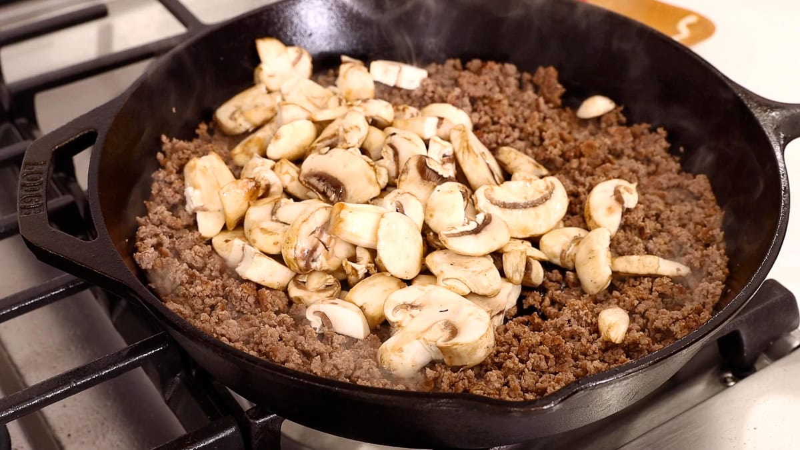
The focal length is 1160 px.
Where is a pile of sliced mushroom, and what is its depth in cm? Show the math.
Pixel: (392, 214)
Edges: (196, 158), (684, 274)
Span in pixels = sqrt((684 - 196)**2 + (274 - 158)**2) = 502 px
True span ~ 23.3 cm
Depth = focal length * true span / span in pixels = 1160 * 23.3 / 502 = 53.8 cm
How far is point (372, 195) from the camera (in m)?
0.544
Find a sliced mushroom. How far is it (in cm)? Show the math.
Pixel: (435, 331)
Edges: (381, 345), (493, 327)
Span in pixels = sqrt((493 - 381)**2 + (345 - 327)**2) = 113 px
True span ~ 4.7 cm
Depth = focal length * true span / span in pixels = 1160 * 4.7 / 113 = 48.2 cm
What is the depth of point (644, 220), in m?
0.554
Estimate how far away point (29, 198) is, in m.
0.491
